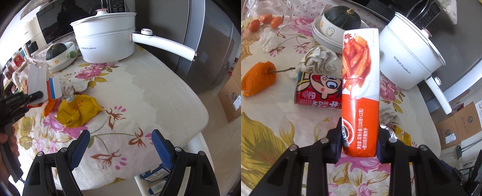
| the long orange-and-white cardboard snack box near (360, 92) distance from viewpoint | 0.087 m |
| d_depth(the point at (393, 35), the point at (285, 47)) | 0.057 m |
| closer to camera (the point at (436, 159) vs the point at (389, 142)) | the point at (436, 159) |
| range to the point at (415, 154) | 0.068 m |
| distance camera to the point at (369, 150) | 0.089 m |
